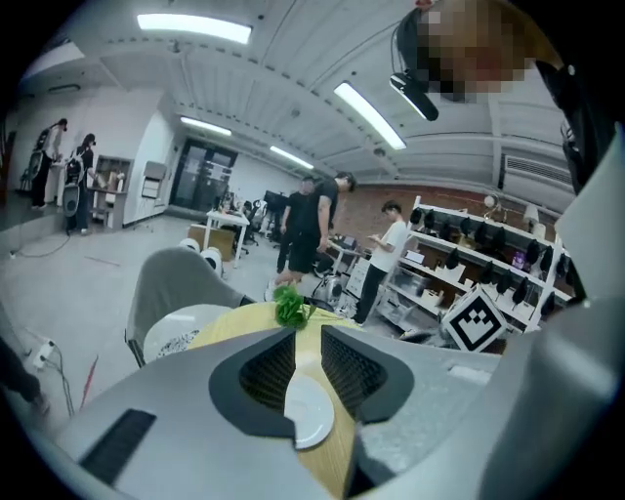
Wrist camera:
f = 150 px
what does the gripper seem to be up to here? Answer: it looks like it's being held over the table to handle something around the white plate, though the exact task isn't clear.
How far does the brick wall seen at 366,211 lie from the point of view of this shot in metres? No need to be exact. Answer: Approximately 3.6 metres.
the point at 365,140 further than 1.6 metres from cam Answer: yep
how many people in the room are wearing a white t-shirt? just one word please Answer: one
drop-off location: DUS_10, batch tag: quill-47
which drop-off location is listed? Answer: the drop-off location listed is DUS_10.
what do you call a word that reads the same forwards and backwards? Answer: it's called a palindrome, like 'level'.
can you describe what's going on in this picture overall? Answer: it's a wide fisheye view of a bright workshop-like room with long ceiling lights, shelves and several people standing around. up close, a dark two-jaw gripper hangs over a light wooden table with a white plate and something green and leafy on it. a grey chair sits beside the table, and a face near the top is pixelated.
